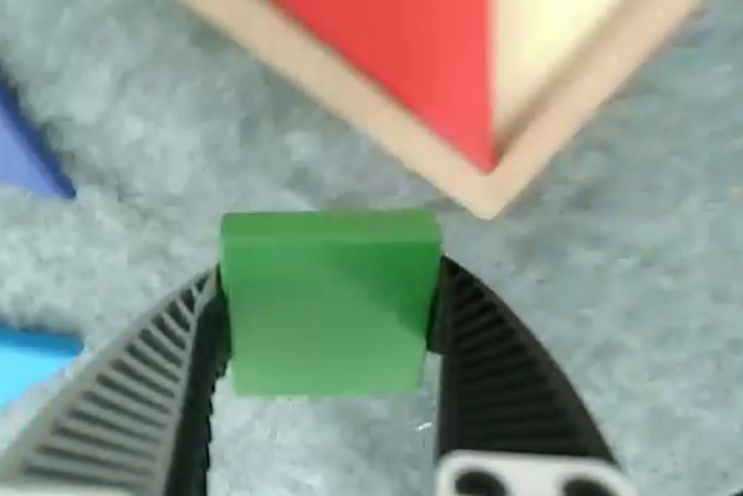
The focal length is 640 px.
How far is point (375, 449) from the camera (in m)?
0.206
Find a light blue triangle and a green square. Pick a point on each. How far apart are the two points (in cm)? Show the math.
Light blue triangle: at (2, 363), depth ≈ 18.2 cm
Green square: at (330, 290), depth ≈ 11.9 cm
Difference across the image ≈ 9.6 cm
Depth difference = 18.2 − 11.9 = 6.3 cm
Distance = √(difference across the image² + depth difference²) = √(9.6² + 6.3²) = 11.5 cm
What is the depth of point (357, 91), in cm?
15.3
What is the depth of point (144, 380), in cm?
9.4
